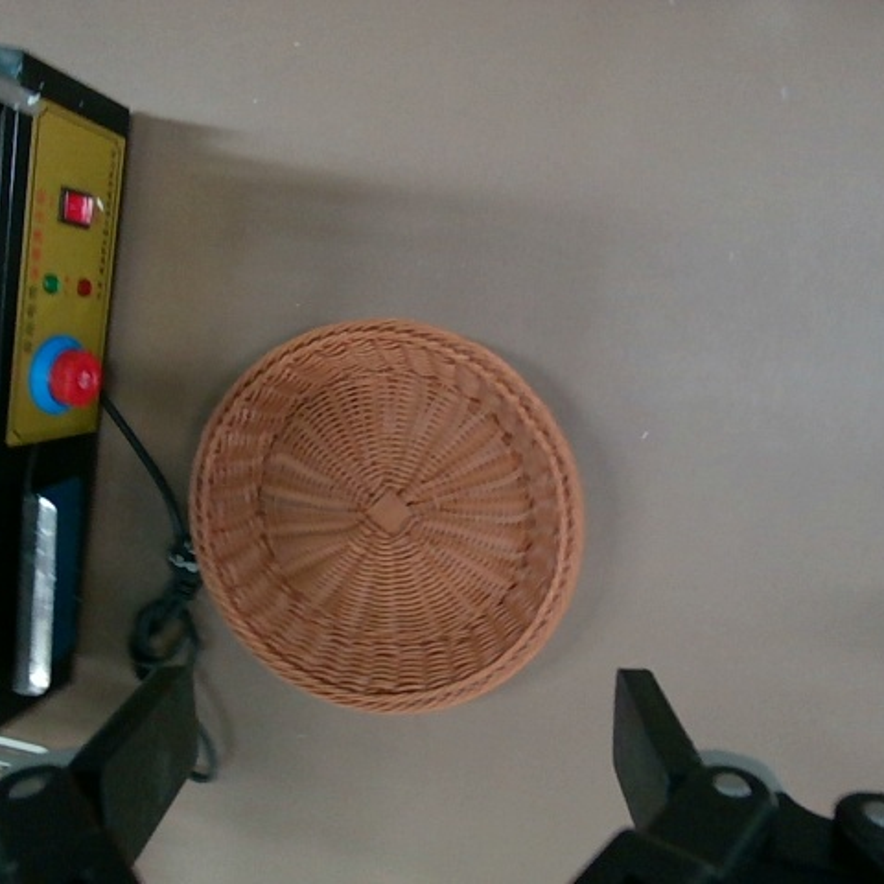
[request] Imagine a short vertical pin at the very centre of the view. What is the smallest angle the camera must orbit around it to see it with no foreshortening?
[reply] Around 78 degrees.
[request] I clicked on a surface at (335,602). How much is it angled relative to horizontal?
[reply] Around 2 degrees.
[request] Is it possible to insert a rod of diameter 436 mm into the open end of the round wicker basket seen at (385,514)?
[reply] No.
